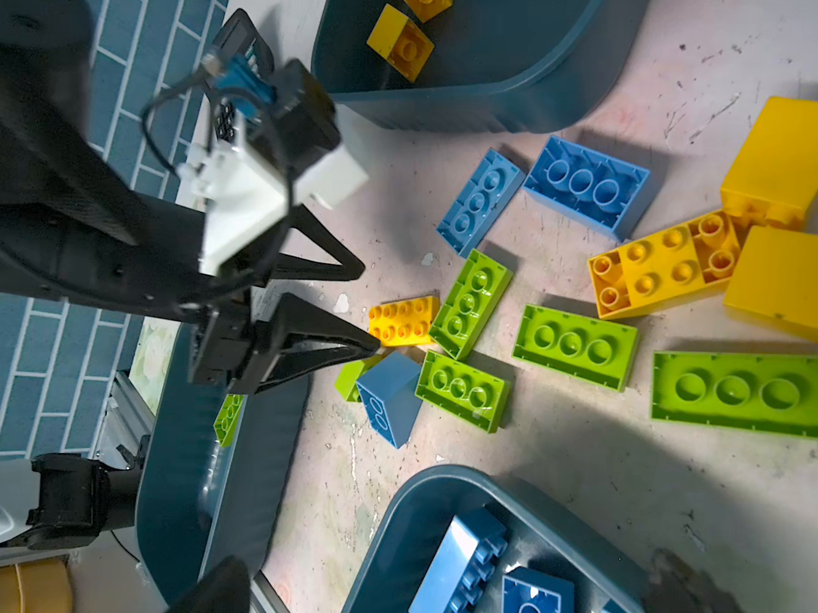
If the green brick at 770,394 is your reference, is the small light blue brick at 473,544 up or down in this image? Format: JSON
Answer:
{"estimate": "down"}
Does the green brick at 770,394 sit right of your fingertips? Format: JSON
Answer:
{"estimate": true}
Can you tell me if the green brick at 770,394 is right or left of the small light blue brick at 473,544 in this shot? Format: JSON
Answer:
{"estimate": "right"}
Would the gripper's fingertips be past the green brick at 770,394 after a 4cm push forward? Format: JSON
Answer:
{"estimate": false}
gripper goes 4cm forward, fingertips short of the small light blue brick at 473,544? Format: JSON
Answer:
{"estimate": true}
